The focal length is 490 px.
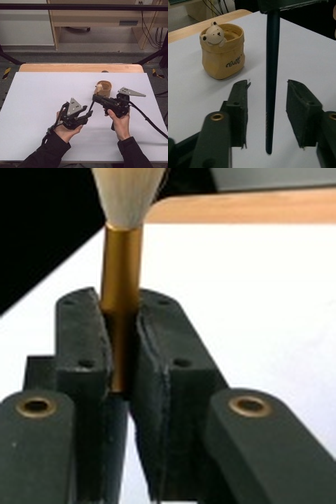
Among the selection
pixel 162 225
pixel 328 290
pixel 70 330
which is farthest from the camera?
pixel 162 225

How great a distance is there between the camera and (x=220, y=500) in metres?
0.075

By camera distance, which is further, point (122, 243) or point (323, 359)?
point (323, 359)

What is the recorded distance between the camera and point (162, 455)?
83mm

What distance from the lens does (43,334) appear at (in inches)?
19.43

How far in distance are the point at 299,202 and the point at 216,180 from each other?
4.683 feet

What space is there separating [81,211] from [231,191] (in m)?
0.625

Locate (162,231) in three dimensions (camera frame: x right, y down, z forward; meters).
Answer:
(-0.008, -0.123, 0.575)

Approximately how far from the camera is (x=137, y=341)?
3.77 inches

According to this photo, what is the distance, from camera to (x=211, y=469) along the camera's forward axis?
0.078 metres

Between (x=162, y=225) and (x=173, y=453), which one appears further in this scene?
(x=162, y=225)

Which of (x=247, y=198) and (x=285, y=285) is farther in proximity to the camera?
(x=247, y=198)

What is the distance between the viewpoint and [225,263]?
46.8cm

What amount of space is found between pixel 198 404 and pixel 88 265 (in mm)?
518

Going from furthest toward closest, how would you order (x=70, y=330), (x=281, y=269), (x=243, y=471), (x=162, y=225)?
1. (x=162, y=225)
2. (x=281, y=269)
3. (x=70, y=330)
4. (x=243, y=471)

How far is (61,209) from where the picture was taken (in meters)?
1.555

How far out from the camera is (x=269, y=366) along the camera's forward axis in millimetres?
346

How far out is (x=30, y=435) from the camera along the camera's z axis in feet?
0.204

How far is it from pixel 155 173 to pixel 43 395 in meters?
0.043

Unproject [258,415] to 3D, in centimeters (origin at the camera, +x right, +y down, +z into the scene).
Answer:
(1.2, 1.1, 7.2)

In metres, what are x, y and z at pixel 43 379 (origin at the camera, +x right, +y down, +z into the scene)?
(-0.022, 0.008, 0.085)

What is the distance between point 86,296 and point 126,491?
226mm
